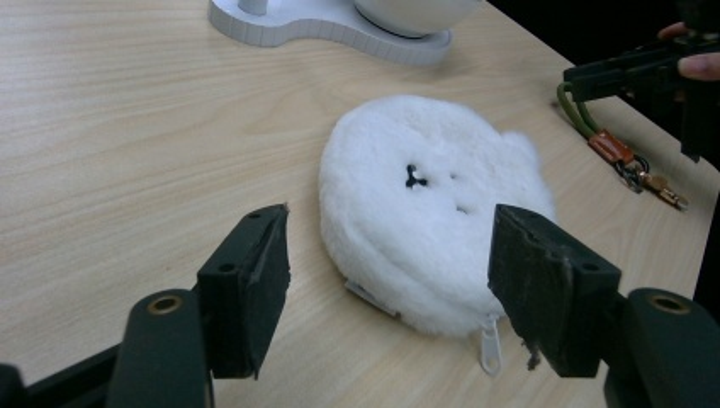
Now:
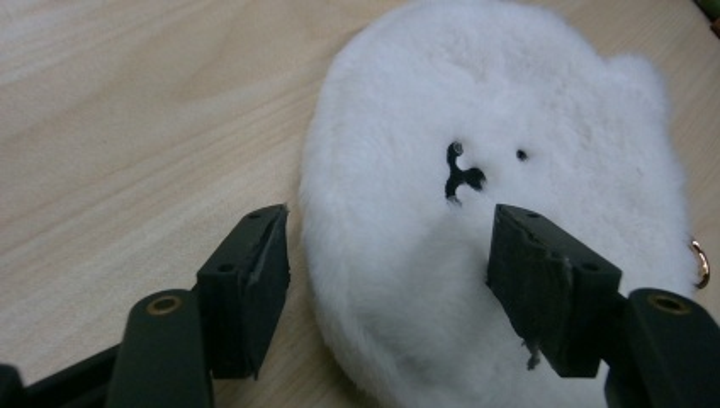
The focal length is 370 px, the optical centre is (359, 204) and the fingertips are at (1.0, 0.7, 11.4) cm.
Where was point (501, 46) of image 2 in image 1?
[438, 121]
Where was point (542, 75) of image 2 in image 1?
[463, 137]
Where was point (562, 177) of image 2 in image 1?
[479, 190]
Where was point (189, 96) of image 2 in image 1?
[252, 131]
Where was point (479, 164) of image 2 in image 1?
[427, 176]
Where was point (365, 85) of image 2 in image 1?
[360, 127]
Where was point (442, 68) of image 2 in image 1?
[404, 128]
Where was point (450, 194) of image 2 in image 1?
[409, 187]
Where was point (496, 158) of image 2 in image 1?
[437, 174]
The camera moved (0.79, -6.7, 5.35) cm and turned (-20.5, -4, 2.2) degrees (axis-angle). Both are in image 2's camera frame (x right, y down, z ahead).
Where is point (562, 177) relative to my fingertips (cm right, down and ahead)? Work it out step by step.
Same point in image 1: (479, 190)
Lens distortion: small
With the camera's turn undone = (479, 190) rotated by (20.5, 4, -2.2) degrees = (517, 41)
Shift in y = 41 - 177 = -136 px
Pixels from centre = 41 - 204 = -163 px
Depth = (focal length * move down - pixels from centre * move ahead) / shift = (370 * (-6.7) - (-163) * 5.35) / (-136) = (-2479 - (-872.05)) / (-136) = -1606.95 / (-136) = 11.8 cm
Right of the camera = (x - centre x) * depth / focal length = (562 - 359) * 11.8 / 370 = 6.5 cm
Down from the camera = (y - centre y) * depth / focal length = (177 - 204) * 11.8 / 370 = -0.9 cm
Offset = (right, down, depth) - fingertips = (6.5, -0.9, 11.8) - (1.0, 0.7, 11.4) = (5.5, -1.6, 0.4) cm
Would closing now pinch that exact spot? no
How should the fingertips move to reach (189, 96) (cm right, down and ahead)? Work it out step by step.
Same point in image 1: (252, 131)
Lens distortion: small
With the camera's turn undone = (252, 131) rotated by (20.5, 4, -2.2) degrees = (260, -16)
Shift in y = -16 - 96 = -112 px
Pixels from centre = -16 - 204 = -220 px
Depth = (focal length * move down - pixels from centre * move ahead) / shift = (370 * (-6.7) - (-220) * 5.35) / (-112) = (-2479 - (-1177)) / (-112) = -1302 / (-112) = 11.6 cm
Right of the camera = (x - centre x) * depth / focal length = (189 - 359) * 11.6 / 370 = -5.3 cm
Down from the camera = (y - centre y) * depth / focal length = (96 - 204) * 11.6 / 370 = -3.4 cm
Offset = (right, down, depth) - fingertips = (-5.3, -3.4, 11.6) - (1.0, 0.7, 11.4) = (-6.3, -4.1, 0.2) cm
Would closing now pinch that exact spot? no
